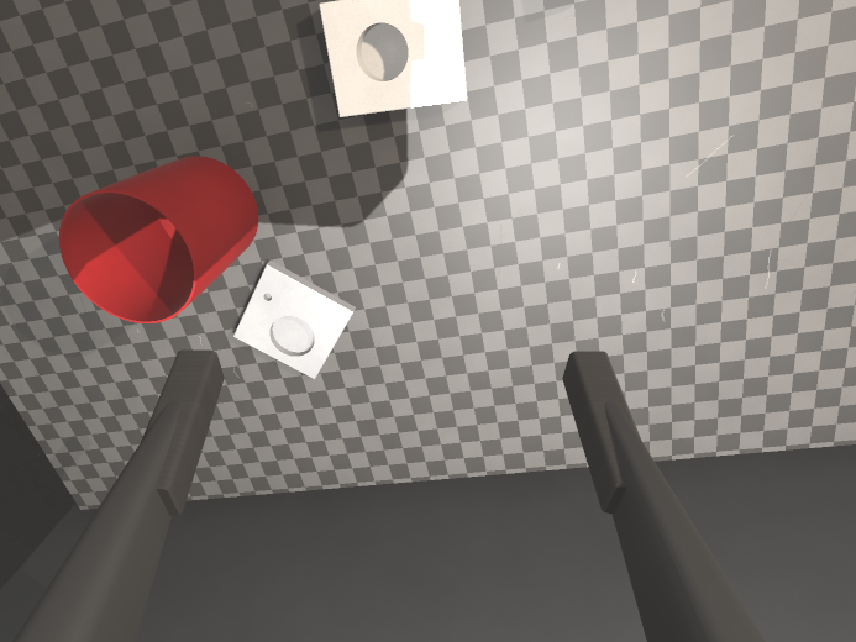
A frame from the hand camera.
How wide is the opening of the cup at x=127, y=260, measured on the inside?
0.068 metres

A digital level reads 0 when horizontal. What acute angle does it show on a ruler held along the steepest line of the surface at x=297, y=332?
0 deg

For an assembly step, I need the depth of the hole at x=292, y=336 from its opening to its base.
0.006 metres

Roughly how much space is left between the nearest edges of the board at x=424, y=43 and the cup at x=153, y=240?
0.076 metres

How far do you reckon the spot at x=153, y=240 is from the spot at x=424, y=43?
0.202 metres

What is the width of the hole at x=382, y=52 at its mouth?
0.027 metres

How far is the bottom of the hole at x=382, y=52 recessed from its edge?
0.014 metres

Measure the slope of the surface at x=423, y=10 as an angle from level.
0 deg

